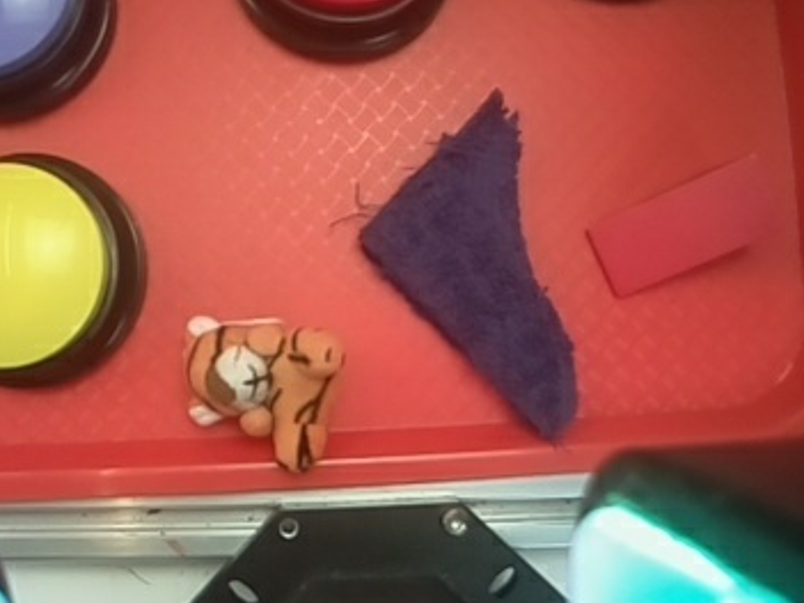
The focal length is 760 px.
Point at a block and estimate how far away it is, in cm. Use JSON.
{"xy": [681, 223], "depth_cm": 27.9}
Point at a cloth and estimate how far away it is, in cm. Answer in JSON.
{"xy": [477, 262], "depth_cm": 27.1}
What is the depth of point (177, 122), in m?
0.288
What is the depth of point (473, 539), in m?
0.264
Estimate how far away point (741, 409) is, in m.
0.288
